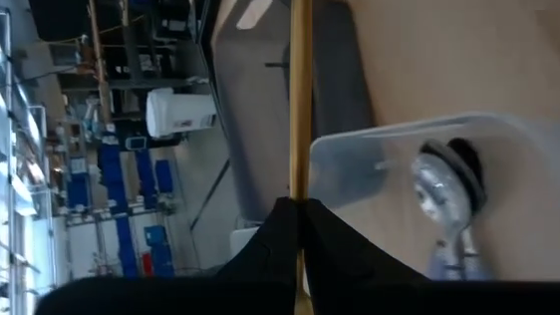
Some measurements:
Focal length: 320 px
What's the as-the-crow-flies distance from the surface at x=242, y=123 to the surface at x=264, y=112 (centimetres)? about 3.0 cm
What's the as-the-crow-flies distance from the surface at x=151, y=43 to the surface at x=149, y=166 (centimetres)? about 181.8 cm
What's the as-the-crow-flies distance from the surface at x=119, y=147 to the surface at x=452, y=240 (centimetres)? about 447.4 cm
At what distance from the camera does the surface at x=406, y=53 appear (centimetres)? about 23.5 cm
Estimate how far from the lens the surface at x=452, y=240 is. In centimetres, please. about 20.7 cm
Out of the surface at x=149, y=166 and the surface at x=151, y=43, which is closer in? the surface at x=151, y=43
